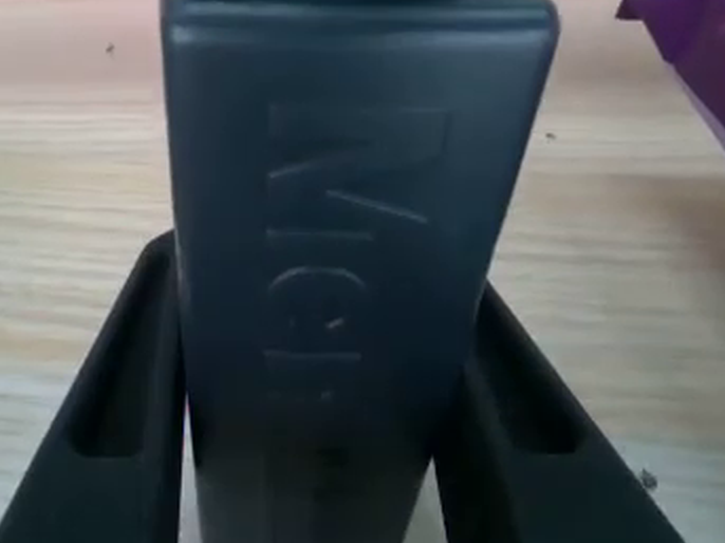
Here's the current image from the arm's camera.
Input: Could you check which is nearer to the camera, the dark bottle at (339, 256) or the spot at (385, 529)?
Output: The dark bottle at (339, 256)
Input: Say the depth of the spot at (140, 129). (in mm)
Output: 248 mm
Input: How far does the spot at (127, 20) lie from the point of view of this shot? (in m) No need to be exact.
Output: 0.32 m
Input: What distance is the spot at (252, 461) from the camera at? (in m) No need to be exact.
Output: 0.10 m
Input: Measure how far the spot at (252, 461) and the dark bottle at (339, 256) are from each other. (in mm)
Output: 38 mm
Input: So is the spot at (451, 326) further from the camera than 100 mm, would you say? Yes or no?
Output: No
